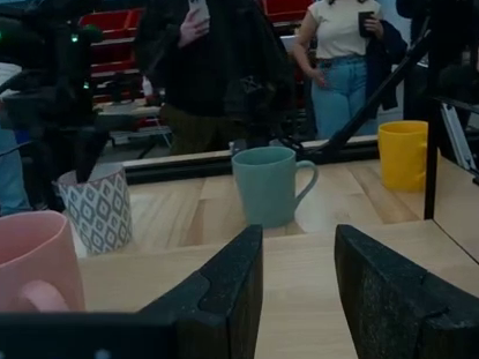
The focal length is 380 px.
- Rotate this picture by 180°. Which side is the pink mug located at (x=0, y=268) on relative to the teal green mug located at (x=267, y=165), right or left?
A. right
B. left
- A
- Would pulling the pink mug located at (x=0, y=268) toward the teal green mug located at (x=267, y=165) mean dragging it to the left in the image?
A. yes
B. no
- B
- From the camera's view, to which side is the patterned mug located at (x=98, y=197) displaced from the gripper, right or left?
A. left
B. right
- A
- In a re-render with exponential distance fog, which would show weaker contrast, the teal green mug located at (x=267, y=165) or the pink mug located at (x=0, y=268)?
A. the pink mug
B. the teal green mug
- B
